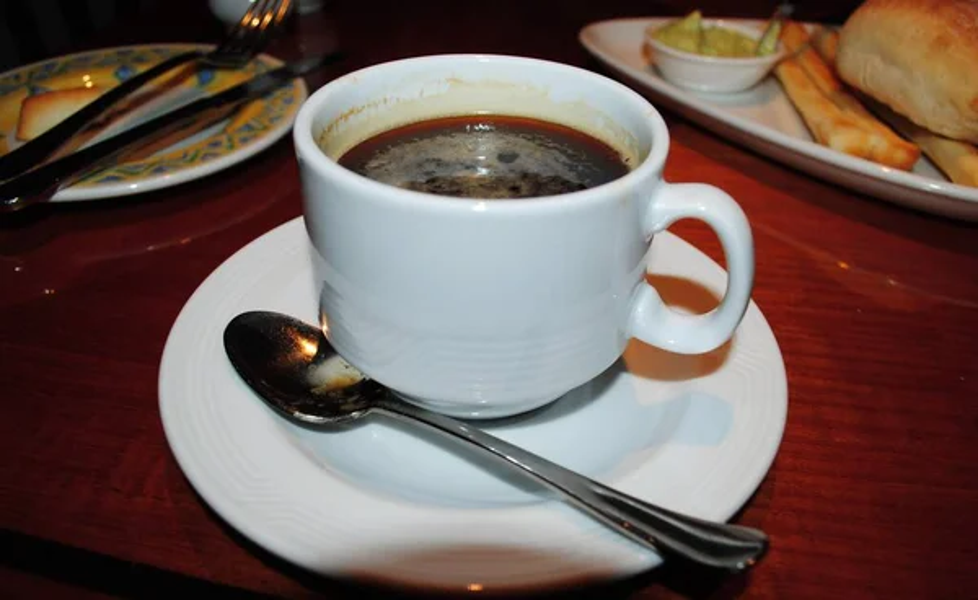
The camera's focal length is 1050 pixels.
- Range to the metal spoon?
- about 0.275 m
- Could you estimate how far the white saucer is from the camera?
- about 0.261 m
- What's the distance from my viewpoint to the food on plate at <835, 106>?
- about 0.435 m
